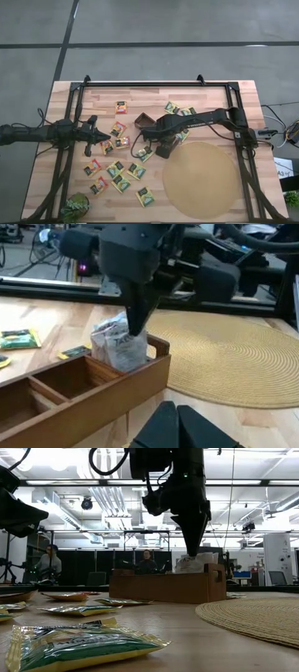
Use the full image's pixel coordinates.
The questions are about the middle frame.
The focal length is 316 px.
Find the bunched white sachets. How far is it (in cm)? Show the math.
Location: (114, 345)
Opposite edges: (94, 357), (146, 331)
Span in the image = √((146 - 94)² + (357 - 331)²) = 58 px
True span ≈ 7.0 cm
Depth = focal length · true span / span in the image = 316 · 7.0 / 58 = 38.1 cm
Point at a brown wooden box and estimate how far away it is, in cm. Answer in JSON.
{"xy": [56, 403], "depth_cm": 30.4}
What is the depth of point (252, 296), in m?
0.826
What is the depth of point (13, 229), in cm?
371.6
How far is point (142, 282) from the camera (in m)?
0.270
